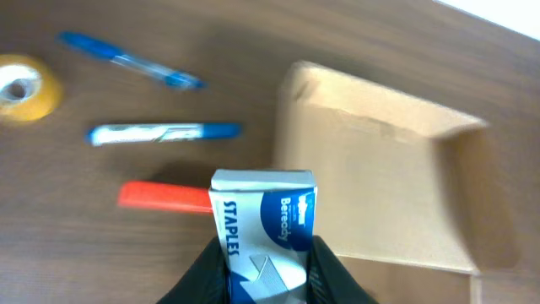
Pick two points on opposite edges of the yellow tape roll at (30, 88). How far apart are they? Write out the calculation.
Physical size ≈ 5.6 cm
Opposite edges: (31, 57), (31, 120)
Apparent size = 120 − 57 = 63 px
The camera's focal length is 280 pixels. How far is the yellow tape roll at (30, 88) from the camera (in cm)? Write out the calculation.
Depth = focal length × physical size / apparent size = 280 × 5.6 / 63 = 24.9 cm
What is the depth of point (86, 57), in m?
0.273
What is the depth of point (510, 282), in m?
0.377
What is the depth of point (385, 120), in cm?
26.6
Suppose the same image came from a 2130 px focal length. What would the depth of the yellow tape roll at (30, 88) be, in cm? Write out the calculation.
Depth = focal length × physical size / apparent size = 2130 × 5.6 / 63 = 189.3 cm
